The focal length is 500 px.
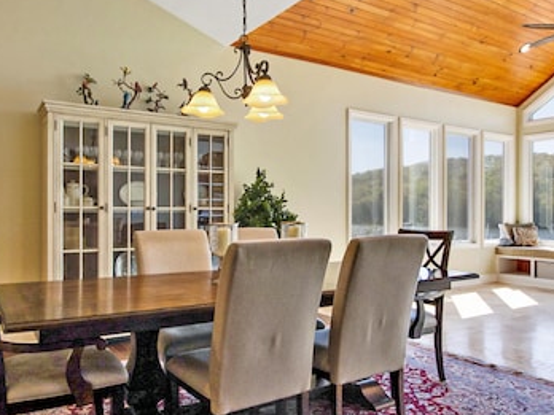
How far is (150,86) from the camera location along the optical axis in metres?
4.59

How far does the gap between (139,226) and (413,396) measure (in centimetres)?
254

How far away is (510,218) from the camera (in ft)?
25.7

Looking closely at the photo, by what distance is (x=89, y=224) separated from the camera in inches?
159

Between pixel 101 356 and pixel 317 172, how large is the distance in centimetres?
382

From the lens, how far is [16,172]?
406 centimetres

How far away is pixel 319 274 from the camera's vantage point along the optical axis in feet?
6.68

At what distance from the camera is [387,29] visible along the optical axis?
5.49m

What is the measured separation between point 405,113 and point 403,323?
457 cm

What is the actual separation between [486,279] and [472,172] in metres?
1.61

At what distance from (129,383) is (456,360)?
7.92ft

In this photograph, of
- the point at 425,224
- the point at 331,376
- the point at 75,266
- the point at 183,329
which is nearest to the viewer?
the point at 331,376

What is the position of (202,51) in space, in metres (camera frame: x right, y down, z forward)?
(-0.72, -1.52, 4.92)

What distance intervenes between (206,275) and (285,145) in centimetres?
286

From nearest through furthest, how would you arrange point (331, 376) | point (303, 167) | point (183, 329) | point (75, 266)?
point (331, 376) → point (183, 329) → point (75, 266) → point (303, 167)

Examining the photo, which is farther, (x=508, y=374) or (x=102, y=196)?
(x=102, y=196)

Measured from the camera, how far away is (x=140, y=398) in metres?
2.28

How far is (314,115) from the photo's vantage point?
18.6ft

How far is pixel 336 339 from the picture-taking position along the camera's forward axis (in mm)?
2257

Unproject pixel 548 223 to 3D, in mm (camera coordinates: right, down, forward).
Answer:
(4098, 244, 7528)

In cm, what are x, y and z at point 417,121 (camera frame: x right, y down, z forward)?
(187, -114, 664)

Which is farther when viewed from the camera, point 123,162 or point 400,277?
point 123,162

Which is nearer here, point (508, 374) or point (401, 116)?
point (508, 374)
